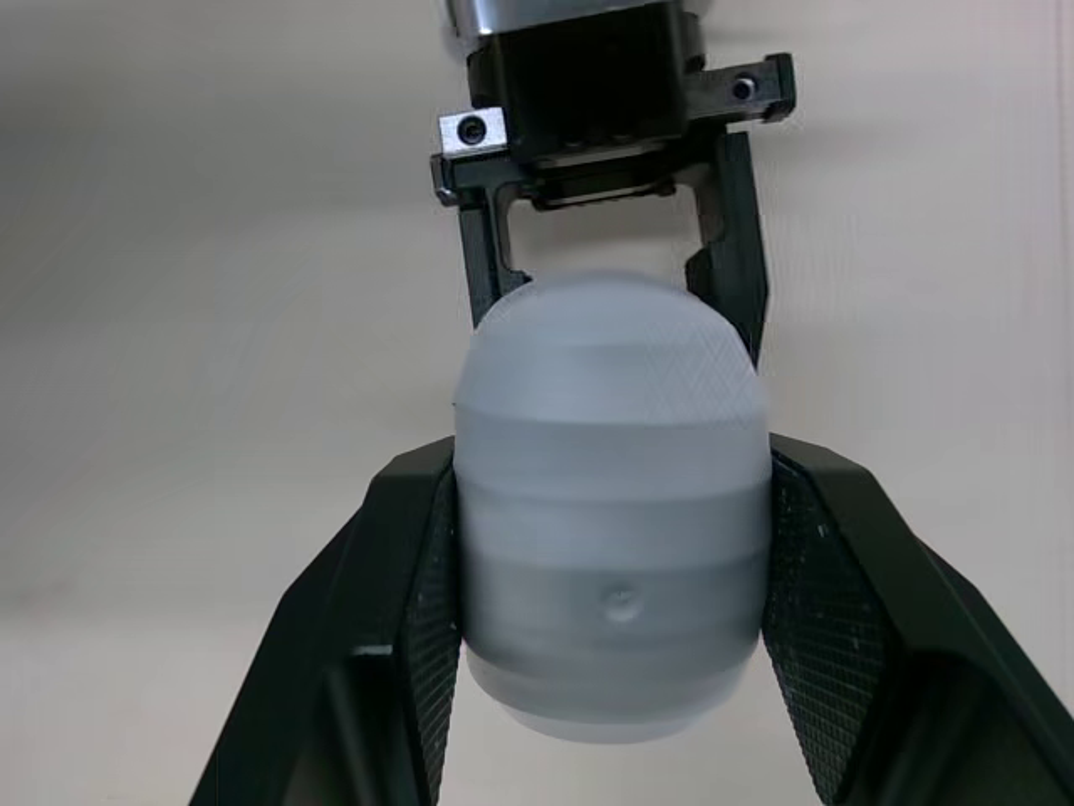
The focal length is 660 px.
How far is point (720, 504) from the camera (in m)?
0.078
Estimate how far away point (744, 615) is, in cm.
8.2
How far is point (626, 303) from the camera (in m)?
0.082
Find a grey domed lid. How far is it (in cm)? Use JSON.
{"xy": [611, 506], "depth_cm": 7.5}
